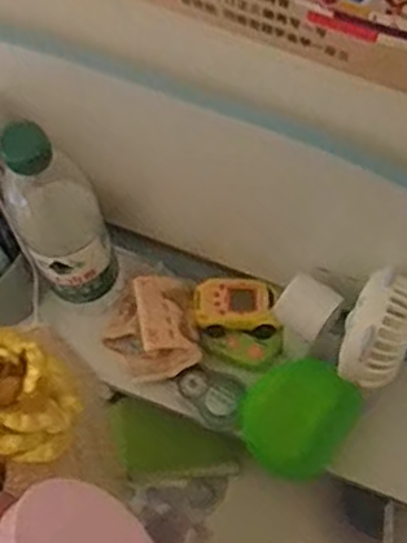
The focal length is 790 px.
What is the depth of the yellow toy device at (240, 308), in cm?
67.3
